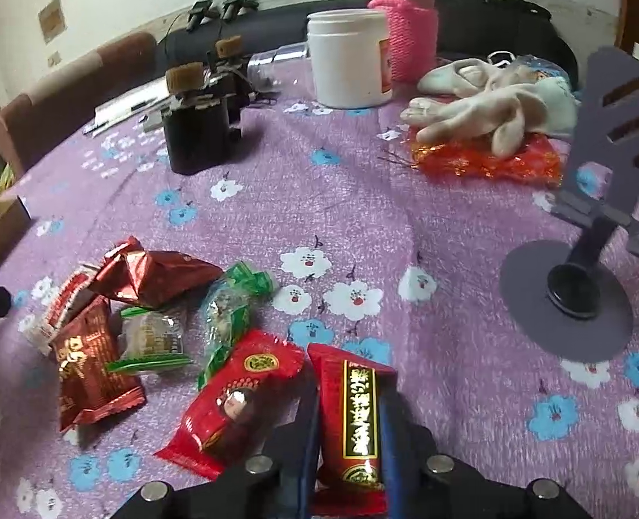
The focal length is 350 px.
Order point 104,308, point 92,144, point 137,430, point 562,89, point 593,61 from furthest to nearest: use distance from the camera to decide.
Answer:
point 92,144, point 562,89, point 104,308, point 137,430, point 593,61

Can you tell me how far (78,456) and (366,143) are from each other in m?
0.281

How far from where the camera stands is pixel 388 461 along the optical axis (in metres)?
0.076

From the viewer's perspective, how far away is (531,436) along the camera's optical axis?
10.2cm

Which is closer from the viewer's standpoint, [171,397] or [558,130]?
[171,397]

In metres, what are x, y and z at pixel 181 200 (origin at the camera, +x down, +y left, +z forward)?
(-0.047, 0.106, 0.250)

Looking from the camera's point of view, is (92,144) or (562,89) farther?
(92,144)

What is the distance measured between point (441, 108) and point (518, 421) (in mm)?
240

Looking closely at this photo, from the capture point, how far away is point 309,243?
0.644 feet

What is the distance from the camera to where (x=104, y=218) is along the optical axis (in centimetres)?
26.1

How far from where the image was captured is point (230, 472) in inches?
2.68

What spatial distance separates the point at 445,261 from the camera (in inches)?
6.72

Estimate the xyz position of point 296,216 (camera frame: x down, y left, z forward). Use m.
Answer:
(-0.026, 0.014, 0.214)

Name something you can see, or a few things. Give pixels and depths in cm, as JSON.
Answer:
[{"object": "red bar", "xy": [357, 418], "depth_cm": 9.9}]

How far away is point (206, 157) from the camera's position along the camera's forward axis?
0.891 ft

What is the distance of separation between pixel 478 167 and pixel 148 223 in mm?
237

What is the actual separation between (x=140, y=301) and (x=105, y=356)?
3.3cm

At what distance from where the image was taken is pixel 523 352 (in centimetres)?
13.0
